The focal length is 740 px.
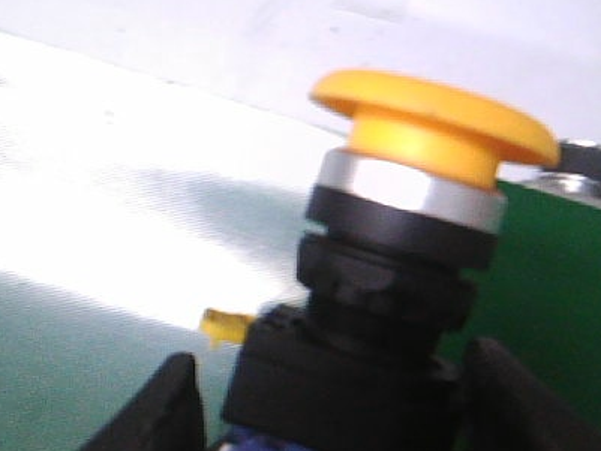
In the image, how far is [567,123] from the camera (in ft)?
0.976

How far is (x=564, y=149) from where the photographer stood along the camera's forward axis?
253mm

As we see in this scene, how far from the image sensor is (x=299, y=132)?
8.93 inches

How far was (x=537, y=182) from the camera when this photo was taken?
9.79 inches

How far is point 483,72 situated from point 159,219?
0.154 meters

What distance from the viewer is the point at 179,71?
304mm

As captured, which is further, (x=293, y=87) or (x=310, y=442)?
(x=293, y=87)

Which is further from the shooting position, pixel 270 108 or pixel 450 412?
pixel 270 108

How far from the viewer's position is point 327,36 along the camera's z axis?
1.002 ft

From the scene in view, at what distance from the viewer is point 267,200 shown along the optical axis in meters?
0.224

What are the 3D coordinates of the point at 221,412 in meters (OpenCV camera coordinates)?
(-0.010, 0.023, 0.093)

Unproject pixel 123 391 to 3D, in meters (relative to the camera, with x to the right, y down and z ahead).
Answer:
(-0.051, 0.048, 0.218)

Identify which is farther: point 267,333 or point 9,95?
point 9,95

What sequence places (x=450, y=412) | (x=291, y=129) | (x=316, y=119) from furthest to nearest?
(x=316, y=119)
(x=291, y=129)
(x=450, y=412)

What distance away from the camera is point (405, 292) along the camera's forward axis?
0.332 ft

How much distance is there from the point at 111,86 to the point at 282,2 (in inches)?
4.19

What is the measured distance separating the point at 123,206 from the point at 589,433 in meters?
0.164

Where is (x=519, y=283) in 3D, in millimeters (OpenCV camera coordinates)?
(65, 17, 219)

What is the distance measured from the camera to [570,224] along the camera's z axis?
22.1cm

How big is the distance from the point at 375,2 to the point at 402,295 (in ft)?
0.759

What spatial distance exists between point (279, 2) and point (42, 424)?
0.188m

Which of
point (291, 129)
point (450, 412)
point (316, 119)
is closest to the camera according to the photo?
point (450, 412)
